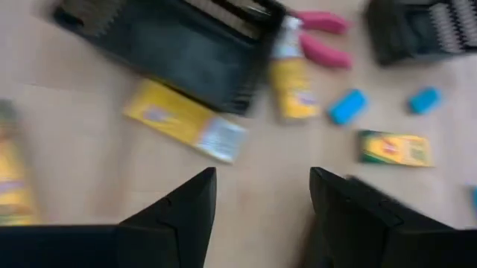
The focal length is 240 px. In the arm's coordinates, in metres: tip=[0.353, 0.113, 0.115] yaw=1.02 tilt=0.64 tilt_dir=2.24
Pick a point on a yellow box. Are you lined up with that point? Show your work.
Yellow box: pixel (186, 118)
Where the gripper would land if lowered vertically: (220, 185)
Offset right in the image ≈ -0.033 m
Offset up in the image ≈ 0.058 m
Image right, in the arm's axes = (cos(yaw), sin(yaw)) = (cos(1.02), sin(1.02)) = (0.523, 0.852)
Image up, in the arm's axes = (-sin(yaw), cos(yaw)) = (-0.852, 0.523)
Move = offset right × image right + offset up × image up = -0.033 × (0.523, 0.852) + 0.058 × (-0.852, 0.523) = (-0.067, 0.002) m
New position = tip + move = (0.353, 0.113) + (-0.067, 0.002) = (0.286, 0.115) m
Distance to move = √((-0.067)² + 0.002²) = 0.067 m
Lined up (within 0.02 m)? 0.067 ≥ 0.02, so no
